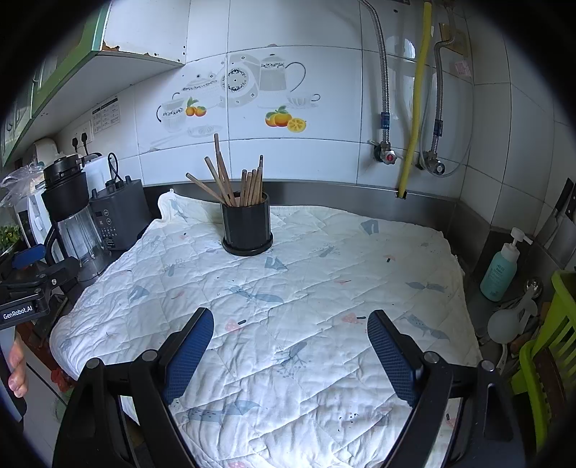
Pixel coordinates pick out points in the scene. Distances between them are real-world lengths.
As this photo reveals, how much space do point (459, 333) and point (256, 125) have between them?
2.024ft

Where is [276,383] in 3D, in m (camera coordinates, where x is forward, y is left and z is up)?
(0.231, 0.015, -0.163)

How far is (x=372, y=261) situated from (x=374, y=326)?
0.362 m

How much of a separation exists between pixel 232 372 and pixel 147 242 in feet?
1.440

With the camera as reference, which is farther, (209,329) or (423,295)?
(423,295)

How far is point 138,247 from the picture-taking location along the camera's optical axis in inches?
18.98

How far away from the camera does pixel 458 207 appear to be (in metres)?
0.483

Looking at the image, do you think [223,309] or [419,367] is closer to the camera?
[419,367]

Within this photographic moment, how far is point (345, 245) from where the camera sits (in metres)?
0.491

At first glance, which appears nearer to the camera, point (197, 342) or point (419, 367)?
point (419, 367)

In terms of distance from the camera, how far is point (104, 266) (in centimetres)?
42.0

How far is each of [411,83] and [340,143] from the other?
25.8 centimetres

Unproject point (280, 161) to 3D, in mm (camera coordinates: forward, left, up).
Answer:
(531, 22, 221)

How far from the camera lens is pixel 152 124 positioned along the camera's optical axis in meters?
0.490

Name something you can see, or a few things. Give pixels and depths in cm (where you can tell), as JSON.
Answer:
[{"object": "soap bottle", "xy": [502, 266]}, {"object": "holder", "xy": [247, 225], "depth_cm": 43.0}, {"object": "green rack", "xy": [551, 342]}]

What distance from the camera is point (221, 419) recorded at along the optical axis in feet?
0.609

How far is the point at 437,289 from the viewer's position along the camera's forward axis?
0.353 m

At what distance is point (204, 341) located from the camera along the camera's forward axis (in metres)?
0.098
